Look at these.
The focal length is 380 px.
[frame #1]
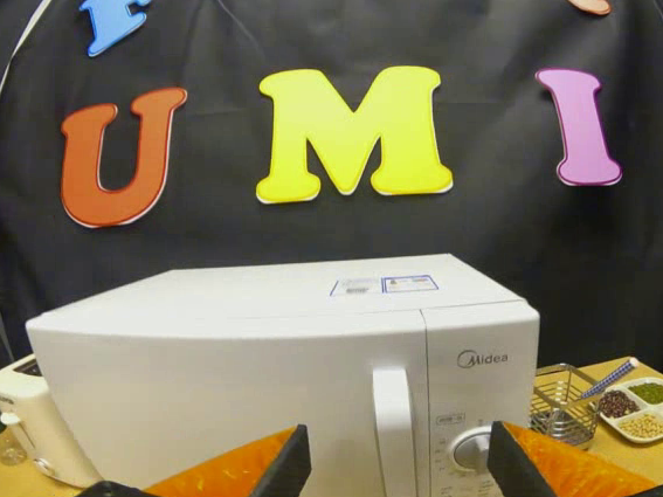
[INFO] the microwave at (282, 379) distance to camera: 21 cm
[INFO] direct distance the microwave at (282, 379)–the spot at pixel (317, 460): 8 cm
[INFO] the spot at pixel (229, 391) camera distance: 21 cm
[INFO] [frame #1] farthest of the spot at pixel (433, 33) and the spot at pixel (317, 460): the spot at pixel (433, 33)
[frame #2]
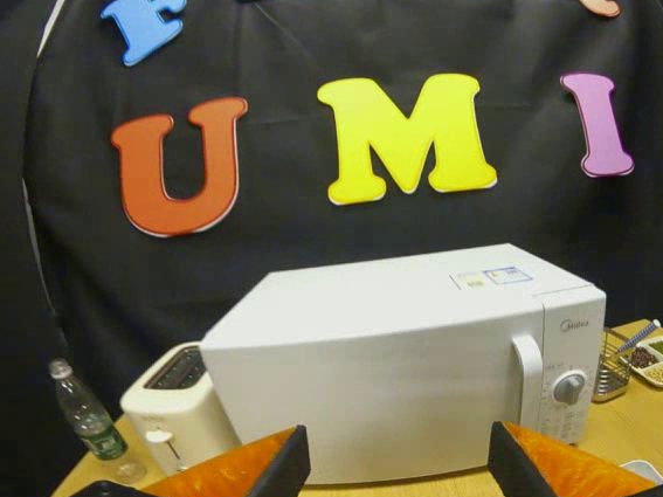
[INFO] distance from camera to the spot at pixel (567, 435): 32 cm
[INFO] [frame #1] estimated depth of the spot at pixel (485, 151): 62 cm
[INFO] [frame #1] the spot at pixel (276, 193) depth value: 64 cm
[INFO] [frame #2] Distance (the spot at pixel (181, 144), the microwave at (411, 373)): 65 cm
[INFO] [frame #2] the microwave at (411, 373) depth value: 31 cm
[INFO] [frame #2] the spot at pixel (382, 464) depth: 34 cm
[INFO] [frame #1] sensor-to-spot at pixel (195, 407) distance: 22 cm
